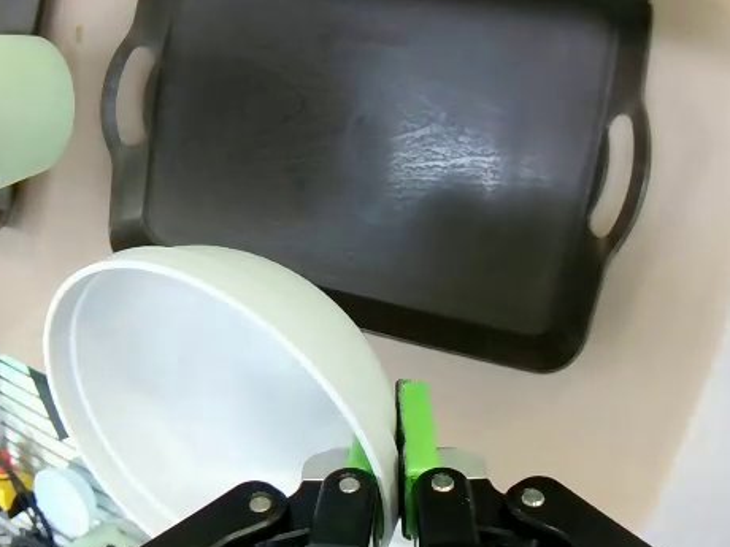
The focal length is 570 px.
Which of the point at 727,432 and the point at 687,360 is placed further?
the point at 727,432

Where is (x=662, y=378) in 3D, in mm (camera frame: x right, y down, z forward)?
(225, 81, 392)

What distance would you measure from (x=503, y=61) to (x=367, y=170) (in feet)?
0.415

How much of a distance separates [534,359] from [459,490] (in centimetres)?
30.7

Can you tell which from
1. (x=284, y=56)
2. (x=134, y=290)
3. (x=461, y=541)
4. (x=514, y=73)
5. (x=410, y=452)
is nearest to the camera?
(x=461, y=541)

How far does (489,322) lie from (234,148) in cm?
24.0

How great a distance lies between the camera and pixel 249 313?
110 millimetres

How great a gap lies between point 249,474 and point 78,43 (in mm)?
471

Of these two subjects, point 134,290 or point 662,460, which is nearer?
point 134,290

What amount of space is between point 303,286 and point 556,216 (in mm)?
300

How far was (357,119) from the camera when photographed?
411 millimetres

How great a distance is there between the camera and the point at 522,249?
399 millimetres

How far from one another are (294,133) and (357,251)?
0.333ft

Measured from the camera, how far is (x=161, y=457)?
6.65 inches

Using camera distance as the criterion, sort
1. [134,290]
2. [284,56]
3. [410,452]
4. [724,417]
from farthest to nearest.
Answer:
1. [724,417]
2. [284,56]
3. [134,290]
4. [410,452]

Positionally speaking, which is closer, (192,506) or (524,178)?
(192,506)

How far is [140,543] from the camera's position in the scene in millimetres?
784

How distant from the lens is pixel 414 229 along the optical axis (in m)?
0.417

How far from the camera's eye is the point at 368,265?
1.419 feet

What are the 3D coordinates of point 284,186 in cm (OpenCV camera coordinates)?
(-6.2, -6.7, 43.7)

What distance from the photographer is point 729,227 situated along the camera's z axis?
0.358m

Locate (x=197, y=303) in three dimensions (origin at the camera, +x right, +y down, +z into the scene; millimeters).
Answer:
(-46, 8, 153)

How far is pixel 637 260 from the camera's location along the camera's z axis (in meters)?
0.382
